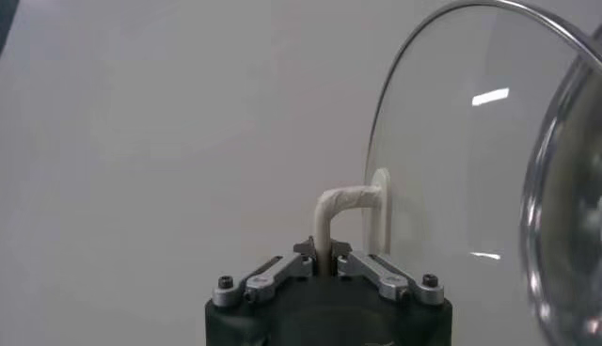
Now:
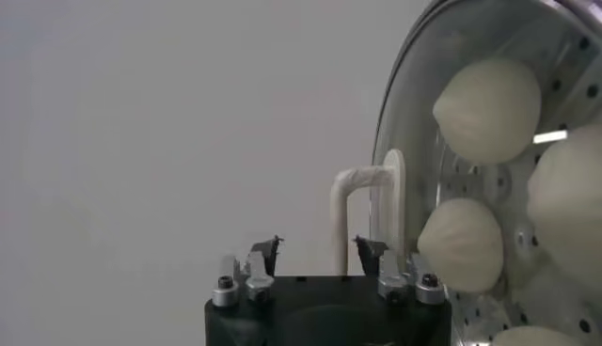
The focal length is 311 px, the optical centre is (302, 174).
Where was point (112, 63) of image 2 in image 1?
[281, 33]
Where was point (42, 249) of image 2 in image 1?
[203, 176]
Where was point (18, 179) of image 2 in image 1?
[196, 117]
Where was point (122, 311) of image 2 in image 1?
[254, 242]
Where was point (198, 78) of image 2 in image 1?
[351, 53]
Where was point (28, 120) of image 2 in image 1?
[210, 73]
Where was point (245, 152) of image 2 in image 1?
[383, 125]
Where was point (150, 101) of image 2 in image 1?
[307, 68]
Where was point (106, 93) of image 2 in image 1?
[273, 57]
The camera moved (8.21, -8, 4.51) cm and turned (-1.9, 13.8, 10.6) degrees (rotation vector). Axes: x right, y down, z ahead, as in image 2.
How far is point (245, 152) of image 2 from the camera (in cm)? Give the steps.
In image 1: (383, 125)
Lens distortion: small
Corrected for the turn = (383, 125) rotated by (1.9, -13.8, -10.6) degrees = (296, 109)
Parallax in x = 296 − 245 = 51 px
Pixels from centre = 296 − 302 = -6 px
Depth = (focal length × move right − pixels from centre × move ahead) ÷ parallax = (311 × 8.21 − (-6) × 4.51) ÷ 51 = (2553.31 − (-27.06)) ÷ 51 = 2580.37 ÷ 51 = 50.6 cm
